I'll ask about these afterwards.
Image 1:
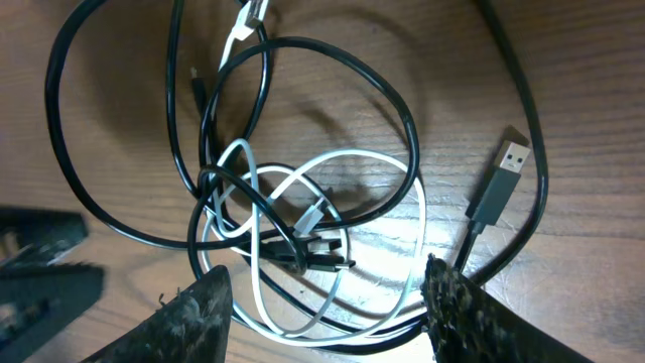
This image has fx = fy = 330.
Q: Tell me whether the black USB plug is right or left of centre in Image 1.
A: right
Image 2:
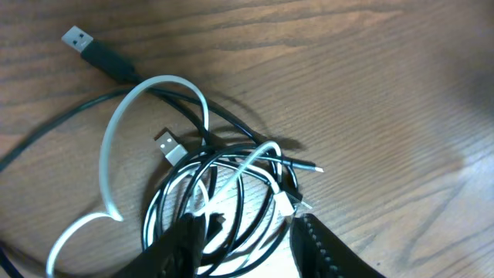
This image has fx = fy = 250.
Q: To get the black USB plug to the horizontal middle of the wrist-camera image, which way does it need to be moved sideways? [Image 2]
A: right
